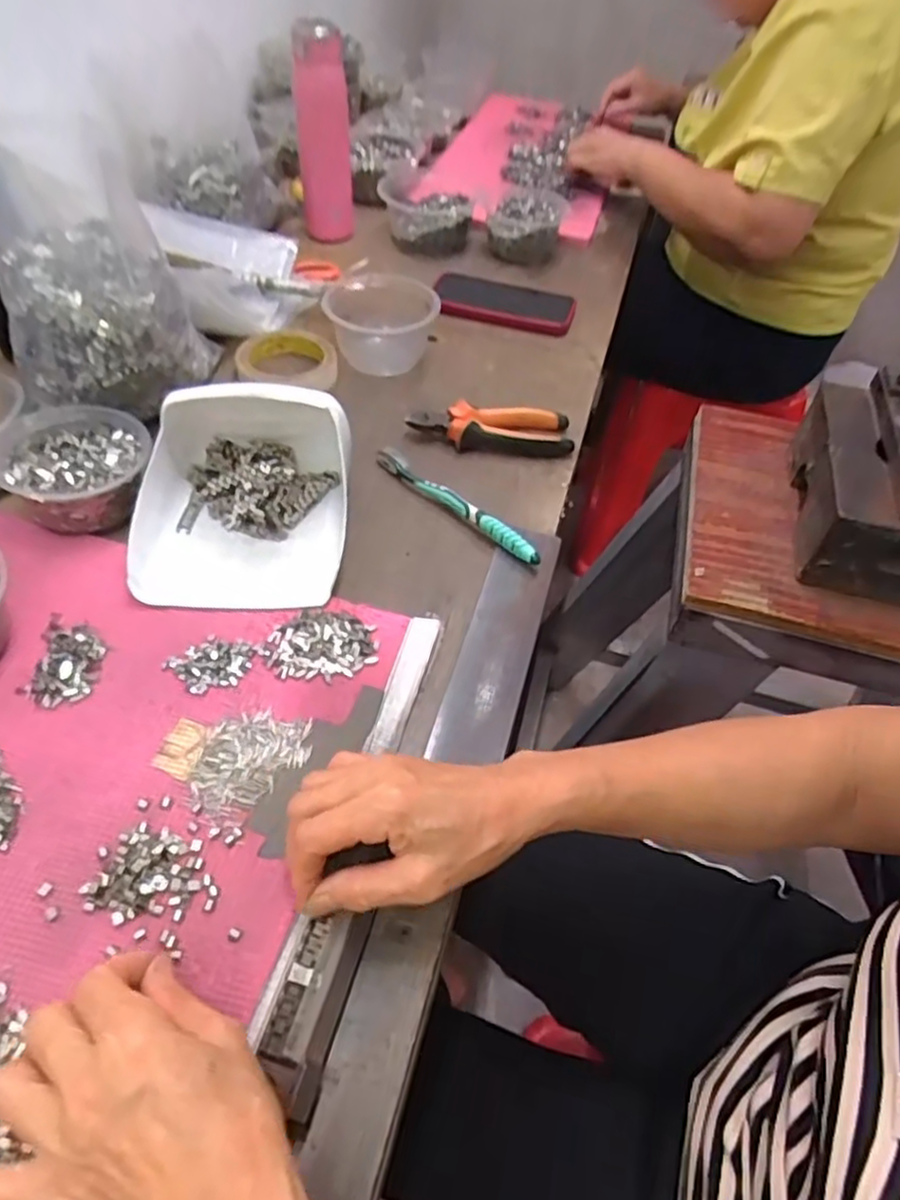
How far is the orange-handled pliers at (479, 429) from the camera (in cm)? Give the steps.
Opposite edges: (405, 424), (570, 438)
Physical size parallel to the image plane: about 15.5 cm
Apparent size = sqrt((570 - 405)^2 + (438 - 424)^2) = 166 px
Focal length: about 690 px
Distance = focal length * physical size / apparent size = 690 * 15.5 / 166 = 64.4 cm
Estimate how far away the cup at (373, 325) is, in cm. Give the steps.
Opposite edges: (320, 307), (440, 307)
Physical size parallel to the image plane: about 12.4 cm
Apparent size = 440 - 320 = 120 px
Distance = focal length * physical size / apparent size = 690 * 12.4 / 120 = 71.3 cm
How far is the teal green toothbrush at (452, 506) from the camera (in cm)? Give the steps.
Opposite edges: (378, 453), (540, 561)
Physical size parallel to the image plane: about 16.3 cm
Apparent size = sqrt((540 - 378)^2 + (561 - 453)^2) = 195 px
Distance = focal length * physical size / apparent size = 690 * 16.3 / 195 = 57.7 cm
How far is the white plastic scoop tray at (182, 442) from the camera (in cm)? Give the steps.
Opposite edges: (238, 382), (238, 611)
Physical size parallel to the image plane: about 17.4 cm
Apparent size = 611 - 382 = 229 px
Distance = focal length * physical size / apparent size = 690 * 17.4 / 229 = 52.4 cm
